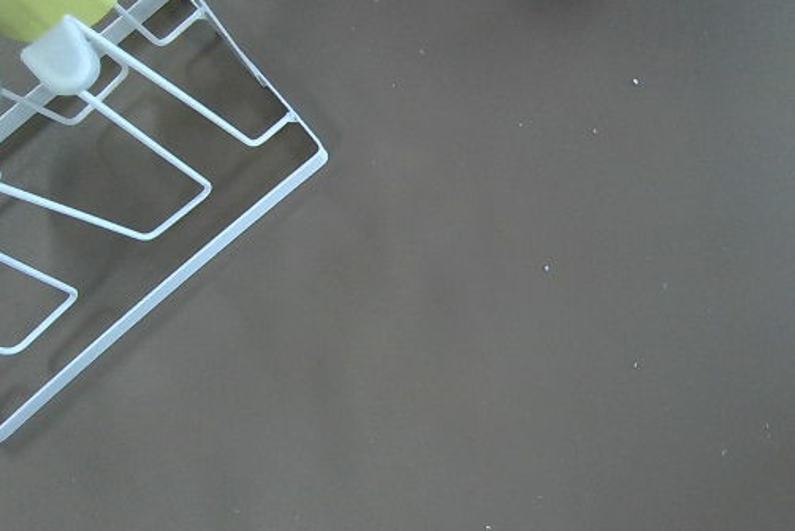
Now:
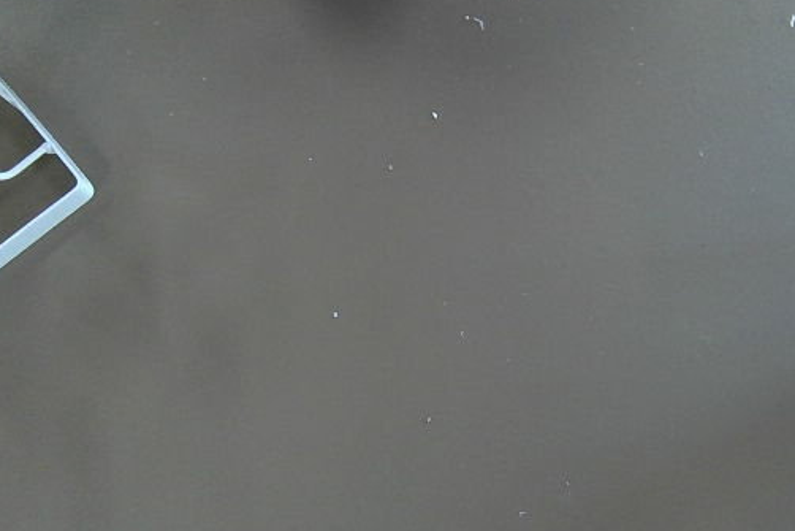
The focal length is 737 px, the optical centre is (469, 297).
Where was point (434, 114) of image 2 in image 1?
[635, 81]
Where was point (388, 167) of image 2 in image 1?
[593, 131]
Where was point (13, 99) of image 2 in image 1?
[257, 72]
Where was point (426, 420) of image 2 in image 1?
[633, 366]
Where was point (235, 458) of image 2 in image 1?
[461, 396]
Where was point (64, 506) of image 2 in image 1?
[313, 435]
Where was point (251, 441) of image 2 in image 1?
[474, 381]
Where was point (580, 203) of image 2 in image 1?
[776, 164]
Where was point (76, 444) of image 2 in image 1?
[322, 381]
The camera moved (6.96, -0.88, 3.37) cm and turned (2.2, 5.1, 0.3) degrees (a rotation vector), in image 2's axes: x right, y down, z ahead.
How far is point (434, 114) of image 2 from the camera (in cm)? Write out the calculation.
Match in image 1: (635, 81)
Lens distortion: small
With the camera's turn undone = (635, 81) rotated by (-2.2, -5.1, -0.3) degrees = (565, 114)
Disparity in x = 565 - 434 = 131 px
Pixels from centre = 565 - 469 = 96 px
Depth = (focal length · move right - pixels from centre · move ahead) / disparity = (737 · 6.96 - 96 · 3.37) / 131 = (5129.52 - 323.52) / 131 = 4806 / 131 = 36.7 cm
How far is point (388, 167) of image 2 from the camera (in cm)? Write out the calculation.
Match in image 1: (593, 131)
Lens distortion: small
With the camera's turn undone = (593, 131) rotated by (-2.2, -5.1, -0.3) degrees = (525, 162)
Disparity in x = 525 - 388 = 137 px
Pixels from centre = 525 - 469 = 56 px
Depth = (focal length · move right - pixels from centre · move ahead) / disparity = (737 · 6.96 - 56 · 3.37) / 137 = (5129.52 - 188.72) / 137 = 4940.8 / 137 = 36.1 cm
